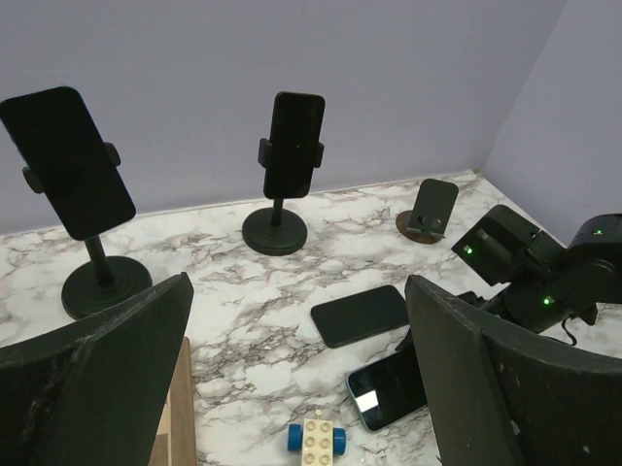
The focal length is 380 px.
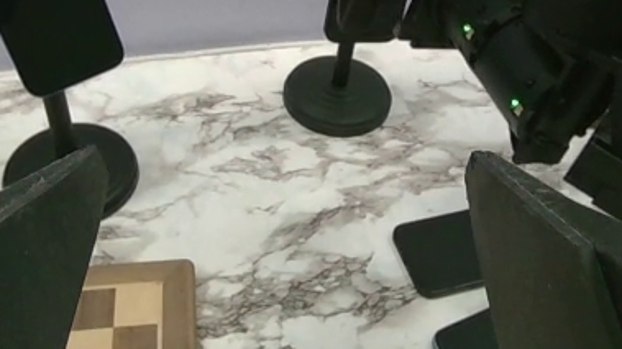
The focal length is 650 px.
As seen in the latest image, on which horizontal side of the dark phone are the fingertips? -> left
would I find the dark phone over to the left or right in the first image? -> left
